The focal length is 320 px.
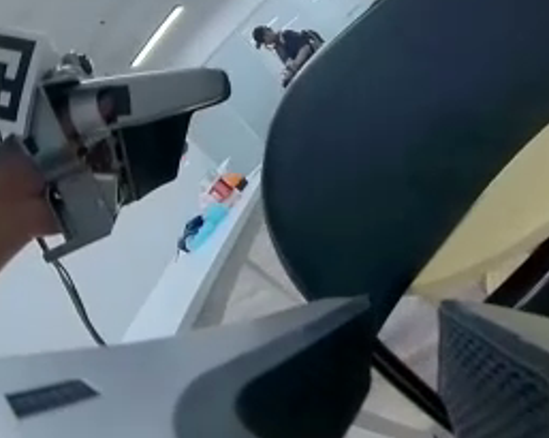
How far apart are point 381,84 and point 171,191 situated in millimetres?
5625

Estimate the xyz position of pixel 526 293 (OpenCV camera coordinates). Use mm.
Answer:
(174, 66, 189)

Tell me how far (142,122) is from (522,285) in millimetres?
293

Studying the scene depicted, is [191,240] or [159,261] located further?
[159,261]

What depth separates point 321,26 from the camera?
450.8 cm

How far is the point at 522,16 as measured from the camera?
17.2 cm

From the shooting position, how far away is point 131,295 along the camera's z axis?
14.567 ft

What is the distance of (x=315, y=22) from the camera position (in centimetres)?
450.4

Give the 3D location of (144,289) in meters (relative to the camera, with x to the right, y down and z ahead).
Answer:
(-1.733, 0.943, 4.593)

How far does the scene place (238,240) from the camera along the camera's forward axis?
790mm

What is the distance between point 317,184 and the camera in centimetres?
25.4

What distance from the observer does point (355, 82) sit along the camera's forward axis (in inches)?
9.21

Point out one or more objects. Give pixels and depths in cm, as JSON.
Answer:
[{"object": "backrest", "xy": [447, 105], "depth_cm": 21.7}]

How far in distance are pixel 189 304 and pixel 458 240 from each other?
513 millimetres

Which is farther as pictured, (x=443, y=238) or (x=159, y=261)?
(x=159, y=261)

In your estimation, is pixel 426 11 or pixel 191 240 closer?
pixel 426 11

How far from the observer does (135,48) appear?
544.5cm

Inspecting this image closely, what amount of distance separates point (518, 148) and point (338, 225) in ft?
0.544
